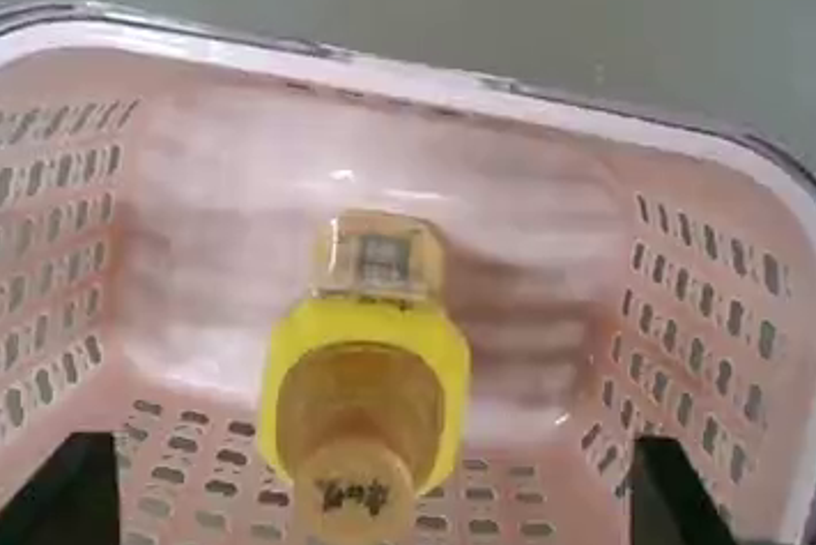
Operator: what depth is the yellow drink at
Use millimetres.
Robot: 237 mm
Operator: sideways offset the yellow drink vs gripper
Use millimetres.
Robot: 9 mm left
